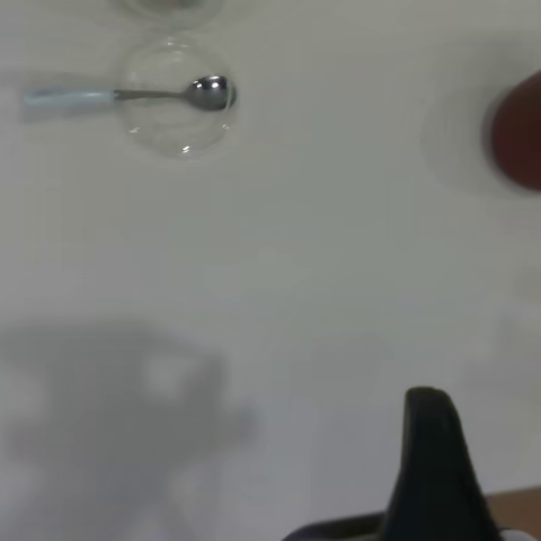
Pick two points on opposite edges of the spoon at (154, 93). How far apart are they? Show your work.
Actual span ≈ 14.4 cm
Edge pixels: (28, 93), (236, 93)
Span in pixels = 236 − 28 = 208 px
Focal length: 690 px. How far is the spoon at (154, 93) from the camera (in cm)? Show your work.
Depth = focal length × actual span ÷ span in pixels = 690 × 14.4 ÷ 208 = 47.8 cm
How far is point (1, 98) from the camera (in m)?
0.479
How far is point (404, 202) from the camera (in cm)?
54.2
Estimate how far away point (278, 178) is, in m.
0.520
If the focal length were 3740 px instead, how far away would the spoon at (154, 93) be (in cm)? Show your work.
Depth = focal length × actual span ÷ span in pixels = 3740 × 14.4 ÷ 208 = 258.9 cm
